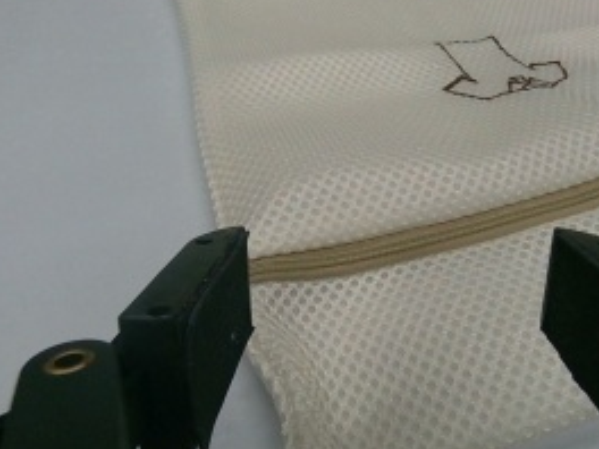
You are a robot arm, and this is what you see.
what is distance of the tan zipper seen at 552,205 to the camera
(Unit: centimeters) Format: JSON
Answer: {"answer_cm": 16.9}
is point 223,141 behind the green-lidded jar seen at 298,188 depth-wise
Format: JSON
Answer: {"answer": null}
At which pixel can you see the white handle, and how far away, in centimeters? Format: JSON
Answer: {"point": null, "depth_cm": null}
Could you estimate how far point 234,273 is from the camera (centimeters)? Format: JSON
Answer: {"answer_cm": 9.1}
